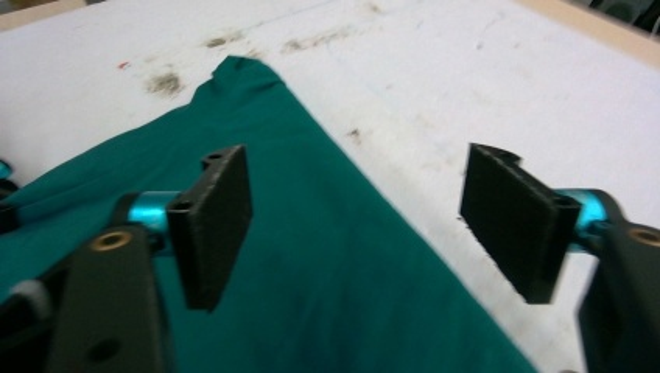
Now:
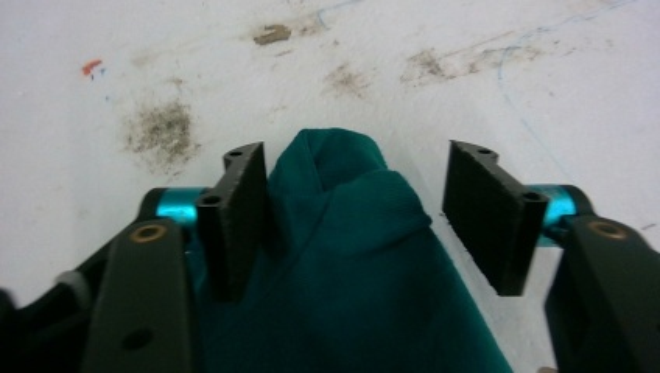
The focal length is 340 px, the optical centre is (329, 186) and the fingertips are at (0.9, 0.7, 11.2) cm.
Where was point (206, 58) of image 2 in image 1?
[183, 56]
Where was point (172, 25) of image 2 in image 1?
[163, 44]
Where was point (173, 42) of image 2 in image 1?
[165, 51]
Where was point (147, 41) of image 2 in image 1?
[151, 52]
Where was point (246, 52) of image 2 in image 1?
[204, 51]
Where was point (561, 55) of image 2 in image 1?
[357, 35]
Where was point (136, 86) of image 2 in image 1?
[148, 70]
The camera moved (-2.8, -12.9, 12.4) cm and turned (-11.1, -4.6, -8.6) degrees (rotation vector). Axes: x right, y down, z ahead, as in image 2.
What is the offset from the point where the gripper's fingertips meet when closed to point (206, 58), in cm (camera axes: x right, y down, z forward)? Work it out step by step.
Match in image 1: (183, 56)
Lens distortion: small
Without the rotation = (183, 56) rotated by (11.1, 4.6, 8.6) degrees = (228, -42)
Disparity in y = -42 − 58 = -100 px
Pixels from centre = -42 − 186 = -228 px
Depth = (focal length × move down − pixels from centre × move ahead) ÷ disparity = (340 × (-12.9) − (-228) × 12.4) ÷ (-100) = (-4386 − (-2827.2)) ÷ (-100) = -1558.8 ÷ (-100) = 15.6 cm
Right of the camera = (x − centre x) × depth ÷ focal length = (206 − 329) × 15.6 ÷ 340 = -5.6 cm
Down from the camera = (y − centre y) × depth ÷ focal length = (58 − 186) × 15.6 ÷ 340 = -5.9 cm
Offset = (right, down, depth) − fingertips = (-5.6, -5.9, 15.6) − (0.9, 0.7, 11.2) = (-6.5, -6.6, 4.4) cm
Between the fingers? no
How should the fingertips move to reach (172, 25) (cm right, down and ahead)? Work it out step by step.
Match in image 1: (163, 44)
Lens distortion: small
Without the rotation = (163, 44) rotated by (11.1, 4.6, 8.6) degrees = (209, -59)
Disparity in y = -59 − 25 = -84 px
Pixels from centre = -59 − 186 = -245 px
Depth = (focal length × move down − pixels from centre × move ahead) ÷ disparity = (340 × (-12.9) − (-245) × 12.4) ÷ (-84) = (-4386 − (-3038)) ÷ (-84) = -1348 ÷ (-84) = 16.0 cm
Right of the camera ≈ -7.6 cm
Down from the camera ≈ -7.7 cm
Offset = (right, down, depth) − fingertips = (-7.6, -7.7, 16.0) − (0.9, 0.7, 11.2) = (-8.5, -8.4, 4.8) cm
Between the fingers? no
